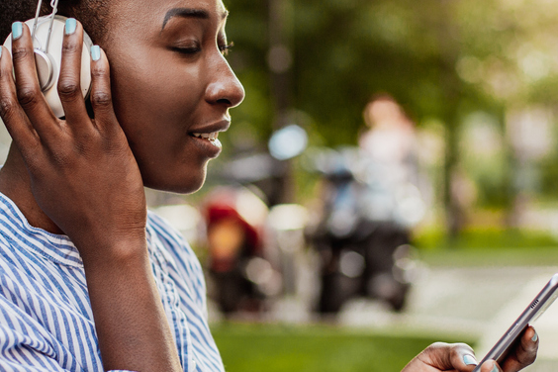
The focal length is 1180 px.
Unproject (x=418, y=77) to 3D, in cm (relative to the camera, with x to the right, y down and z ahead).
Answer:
(262, -203, 2235)

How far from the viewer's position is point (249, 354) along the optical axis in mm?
7845

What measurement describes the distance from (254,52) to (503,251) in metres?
5.55

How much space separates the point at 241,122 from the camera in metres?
24.2

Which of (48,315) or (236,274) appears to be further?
(236,274)

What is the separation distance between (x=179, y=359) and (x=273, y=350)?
22.0 feet

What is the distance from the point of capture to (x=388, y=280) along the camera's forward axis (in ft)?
34.7

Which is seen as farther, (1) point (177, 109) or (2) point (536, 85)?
(2) point (536, 85)

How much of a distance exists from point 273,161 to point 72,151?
36.0ft

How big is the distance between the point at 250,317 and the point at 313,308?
3.08ft

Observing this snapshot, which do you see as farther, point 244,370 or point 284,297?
point 284,297

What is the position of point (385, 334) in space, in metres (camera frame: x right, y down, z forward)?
(0.79, 1.11, 8.80)

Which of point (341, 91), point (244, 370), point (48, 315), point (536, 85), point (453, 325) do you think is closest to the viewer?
point (48, 315)

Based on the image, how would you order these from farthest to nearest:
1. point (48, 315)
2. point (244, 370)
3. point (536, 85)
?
point (536, 85)
point (244, 370)
point (48, 315)

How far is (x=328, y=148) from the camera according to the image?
2515cm

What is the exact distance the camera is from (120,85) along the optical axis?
139cm

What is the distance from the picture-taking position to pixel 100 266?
4.22ft

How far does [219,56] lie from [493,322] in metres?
8.94

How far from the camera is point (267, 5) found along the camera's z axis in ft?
67.7

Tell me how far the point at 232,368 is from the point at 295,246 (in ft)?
16.8

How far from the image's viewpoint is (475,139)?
190ft

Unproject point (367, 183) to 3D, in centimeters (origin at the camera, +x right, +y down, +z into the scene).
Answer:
(81, -2, 1093)

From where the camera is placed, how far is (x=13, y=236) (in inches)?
53.6
